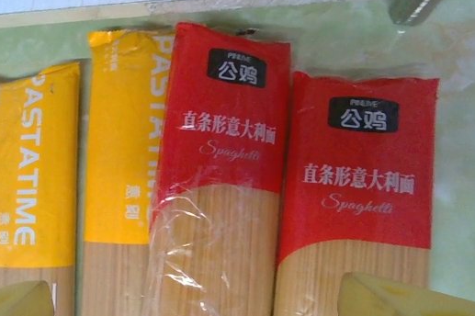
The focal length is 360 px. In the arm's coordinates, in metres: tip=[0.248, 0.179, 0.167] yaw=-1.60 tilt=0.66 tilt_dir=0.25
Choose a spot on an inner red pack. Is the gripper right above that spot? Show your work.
Inner red pack: pixel (209, 298)
Spot straight below the gripper: (237, 256)
Error right in the picture ≈ -0.016 m
Error up in the picture ≈ -0.021 m
Picture right, in the arm's axes = (cos(yaw), sin(yaw)) = (cos(-1.60), sin(-1.60)) = (-0.029, -1.000)
Picture up, in the arm's axes = (-sin(yaw), cos(yaw)) = (1.000, -0.029)
Move = error right × picture right + error up × picture up = -0.016 × (-0.029, -1.000) + (-0.021) × (1.000, -0.029) = (-0.021, 0.017) m
Goal = tip + move = (0.248, 0.179) + (-0.021, 0.017) = (0.227, 0.196) m
Distance to move = √((-0.021)² + 0.017²) = 0.027 m
Lined up (within 0.02 m)? 0.027 ≥ 0.02, so no
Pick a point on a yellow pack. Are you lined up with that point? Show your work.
Yellow pack: pixel (131, 61)
Spot straight below the gripper: (237, 256)
Error right in the picture ≈ -0.068 m
Error up in the picture ≈ 0.133 m
Picture right, in the arm's axes = (cos(yaw), sin(yaw)) = (cos(-1.60), sin(-1.60)) = (-0.029, -1.000)
Picture up, in the arm's axes = (-sin(yaw), cos(yaw)) = (1.000, -0.029)
Move = error right × picture right + error up × picture up = -0.068 × (-0.029, -1.000) + 0.133 × (1.000, -0.029) = (0.135, 0.064) m
Goal = tip + move = (0.248, 0.179) + (0.135, 0.064) = (0.383, 0.243) m
Distance to move = √(0.135² + 0.064²) = 0.149 m
Lined up (within 0.02 m)? 0.149 ≥ 0.02, so no
